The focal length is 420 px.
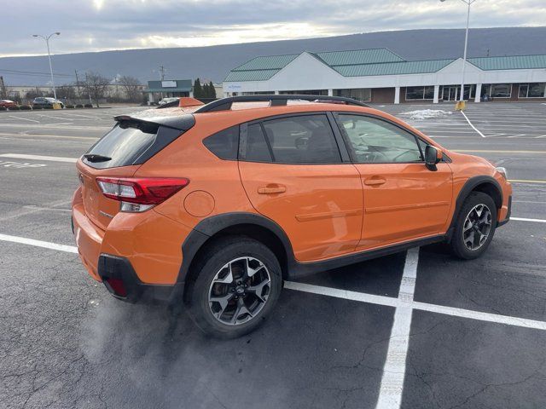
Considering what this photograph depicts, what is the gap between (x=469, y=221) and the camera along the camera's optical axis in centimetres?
446

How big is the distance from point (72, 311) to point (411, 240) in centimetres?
312

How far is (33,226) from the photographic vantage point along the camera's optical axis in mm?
5914

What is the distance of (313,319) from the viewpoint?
348cm

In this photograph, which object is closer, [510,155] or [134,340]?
[134,340]

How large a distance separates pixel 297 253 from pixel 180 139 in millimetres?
1249

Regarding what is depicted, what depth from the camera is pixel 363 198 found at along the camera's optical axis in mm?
3533

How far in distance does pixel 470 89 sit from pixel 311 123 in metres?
63.1

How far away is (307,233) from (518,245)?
10.3ft

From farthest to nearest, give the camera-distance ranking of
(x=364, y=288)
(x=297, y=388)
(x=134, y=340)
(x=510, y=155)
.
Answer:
(x=510, y=155)
(x=364, y=288)
(x=134, y=340)
(x=297, y=388)

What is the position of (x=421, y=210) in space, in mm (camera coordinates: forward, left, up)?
(3977, -1396, -52)

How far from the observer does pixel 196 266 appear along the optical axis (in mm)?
2979

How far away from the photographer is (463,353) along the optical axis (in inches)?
118

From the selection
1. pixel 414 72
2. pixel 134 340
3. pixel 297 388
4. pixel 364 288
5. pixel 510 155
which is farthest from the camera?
pixel 414 72

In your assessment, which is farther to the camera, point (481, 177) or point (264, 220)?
point (481, 177)

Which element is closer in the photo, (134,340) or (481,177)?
(134,340)

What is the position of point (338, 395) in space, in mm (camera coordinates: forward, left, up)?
(2605, -401, -1177)

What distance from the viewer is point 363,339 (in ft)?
10.4

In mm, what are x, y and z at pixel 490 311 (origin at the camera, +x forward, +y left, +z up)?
(3541, -1814, -894)

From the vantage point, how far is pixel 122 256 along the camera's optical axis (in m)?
2.79

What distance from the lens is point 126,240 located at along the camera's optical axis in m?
2.77

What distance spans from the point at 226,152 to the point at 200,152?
193mm

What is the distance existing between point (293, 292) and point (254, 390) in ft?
4.50
